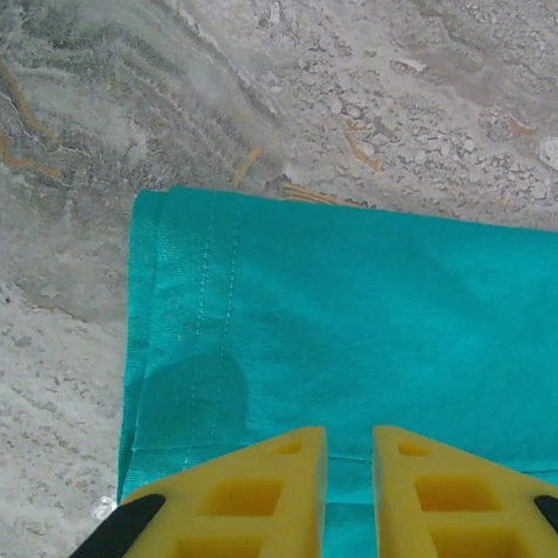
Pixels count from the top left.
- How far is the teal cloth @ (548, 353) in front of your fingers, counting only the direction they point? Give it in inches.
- ~2 inches.
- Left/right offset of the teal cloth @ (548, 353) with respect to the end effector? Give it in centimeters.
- Right: 6 centimeters.
